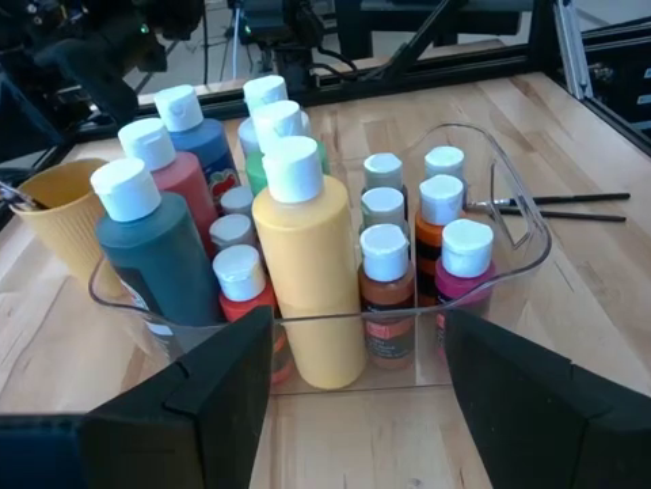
From where this photo was taken, how far away is the spot at pixel column 463, row 254? No need to be exact. Tell me briefly.
About 0.23 m.
Find the distance between the orange cup located at column 65, row 219 and the camera. No need to be exact. Tell me briefly.
Depth: 0.32 m.
What's the z-distance of the spot at pixel column 421, row 397 from the camera? No need to be exact. Answer in a sentence.
I'd say 0.28 m.
